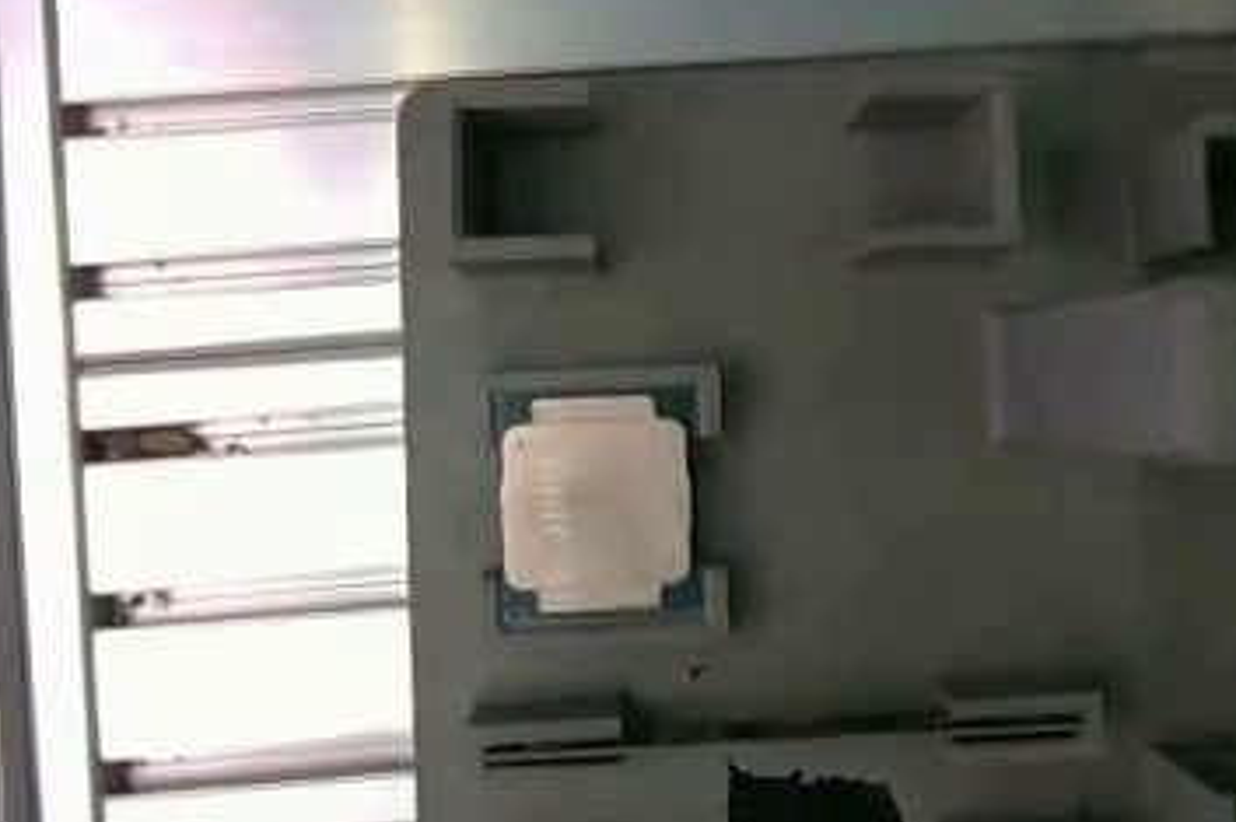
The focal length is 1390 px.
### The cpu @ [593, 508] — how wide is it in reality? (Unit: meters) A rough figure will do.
Around 0.04 m, I'd say.

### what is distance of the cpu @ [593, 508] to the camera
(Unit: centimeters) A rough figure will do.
Somewhere near 32 cm.

